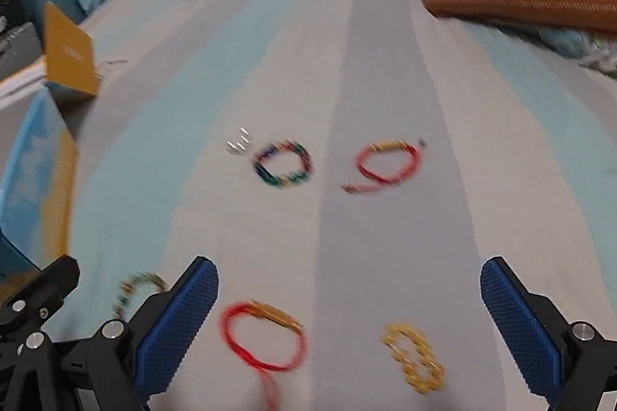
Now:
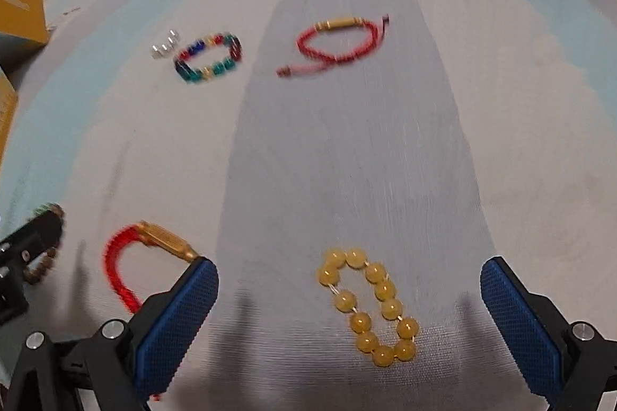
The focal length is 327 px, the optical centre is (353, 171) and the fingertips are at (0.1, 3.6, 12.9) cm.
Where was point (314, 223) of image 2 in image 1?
[378, 305]
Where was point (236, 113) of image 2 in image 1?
[316, 221]
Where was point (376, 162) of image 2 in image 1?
[418, 264]
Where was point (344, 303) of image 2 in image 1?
[399, 355]
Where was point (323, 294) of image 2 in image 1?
[385, 350]
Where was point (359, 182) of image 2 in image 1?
[407, 278]
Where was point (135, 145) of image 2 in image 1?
[232, 237]
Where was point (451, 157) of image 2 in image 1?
[468, 261]
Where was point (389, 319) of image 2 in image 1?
[426, 365]
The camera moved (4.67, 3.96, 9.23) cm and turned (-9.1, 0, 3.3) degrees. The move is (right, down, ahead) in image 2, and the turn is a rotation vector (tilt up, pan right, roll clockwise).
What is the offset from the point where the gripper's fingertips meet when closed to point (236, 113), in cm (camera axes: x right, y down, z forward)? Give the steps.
In image 1: (316, 221)
Lens distortion: too large to triangulate
Estimated depth ≈ 21.1 cm
Right of the camera ≈ -8.0 cm
Down from the camera ≈ -3.9 cm
Offset = (right, down, depth) - fingertips = (-8.0, -3.9, 21.1) - (0.1, 3.6, 12.9) = (-8.1, -7.5, 8.2) cm
Between the fingers? no
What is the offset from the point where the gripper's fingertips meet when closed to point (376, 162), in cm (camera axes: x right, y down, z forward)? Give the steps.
In image 1: (418, 264)
Lens distortion: too large to triangulate
Estimated depth ≈ 18.9 cm
Right of the camera = (x - centre x) × depth / focal length = (376 - 353) × 18.9 / 327 = 1.3 cm
Down from the camera = (y - centre y) × depth / focal length = (162 - 171) × 18.9 / 327 = -0.5 cm
Offset = (right, down, depth) - fingertips = (1.3, -0.5, 18.9) - (0.1, 3.6, 12.9) = (1.2, -4.1, 6.0) cm
Between the fingers? no
